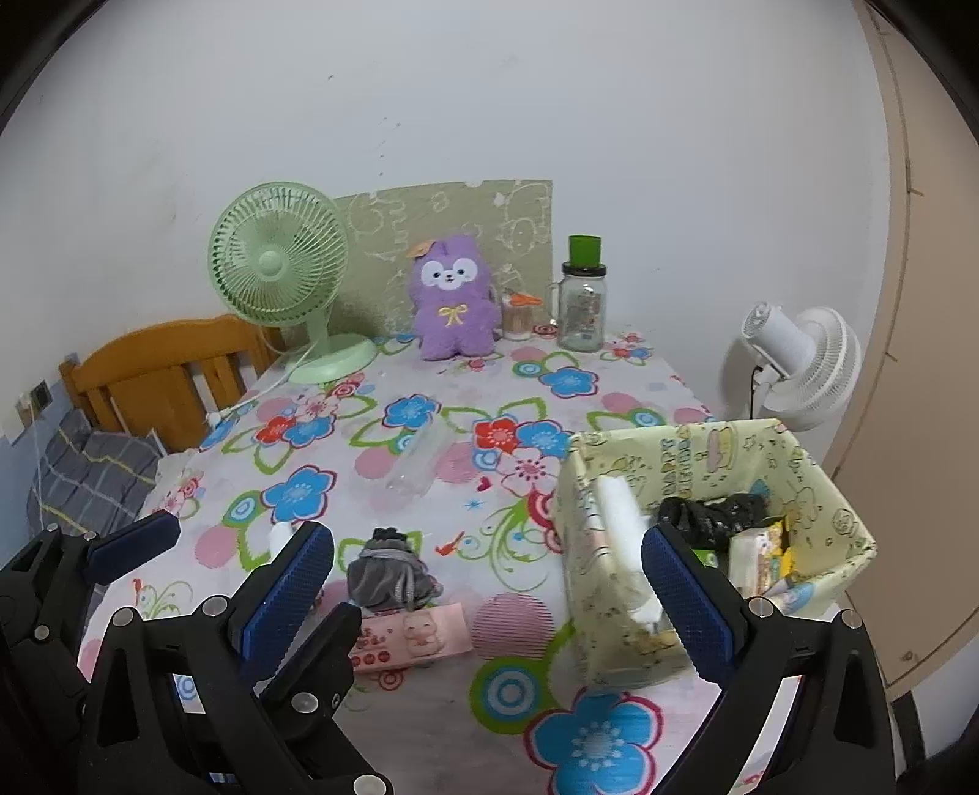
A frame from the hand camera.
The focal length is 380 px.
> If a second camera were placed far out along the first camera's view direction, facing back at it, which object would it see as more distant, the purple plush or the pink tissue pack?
the pink tissue pack
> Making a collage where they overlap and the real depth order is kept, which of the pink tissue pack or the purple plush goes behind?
the purple plush
